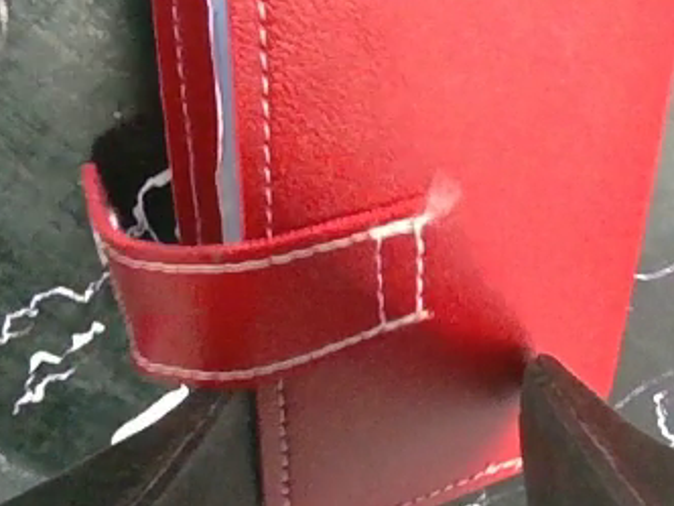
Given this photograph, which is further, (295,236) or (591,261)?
(591,261)

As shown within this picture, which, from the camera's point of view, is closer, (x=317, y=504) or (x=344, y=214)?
(x=344, y=214)

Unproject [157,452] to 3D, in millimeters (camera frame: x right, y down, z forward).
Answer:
(-20, 22, 100)

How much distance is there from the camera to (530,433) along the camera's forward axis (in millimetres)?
143

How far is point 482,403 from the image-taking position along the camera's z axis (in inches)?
5.77

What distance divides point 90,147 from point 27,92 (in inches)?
0.51

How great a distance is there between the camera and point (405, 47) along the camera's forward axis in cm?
11.0

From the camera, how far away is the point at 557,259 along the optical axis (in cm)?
13.9

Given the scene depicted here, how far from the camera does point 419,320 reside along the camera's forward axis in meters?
0.13

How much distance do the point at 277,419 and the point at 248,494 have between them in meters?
0.01

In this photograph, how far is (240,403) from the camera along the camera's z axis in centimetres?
12.5

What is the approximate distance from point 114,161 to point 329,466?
6.3cm

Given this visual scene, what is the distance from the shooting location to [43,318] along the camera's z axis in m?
0.17

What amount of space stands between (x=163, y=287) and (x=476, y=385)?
0.06 meters

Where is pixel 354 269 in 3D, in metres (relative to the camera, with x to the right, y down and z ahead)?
(0.003, 0.002, 0.121)

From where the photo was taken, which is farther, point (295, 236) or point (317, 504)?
point (317, 504)

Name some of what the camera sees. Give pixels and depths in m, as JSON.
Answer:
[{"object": "red card holder", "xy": [455, 110], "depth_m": 0.118}]

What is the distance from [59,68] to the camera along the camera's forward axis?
0.14 m
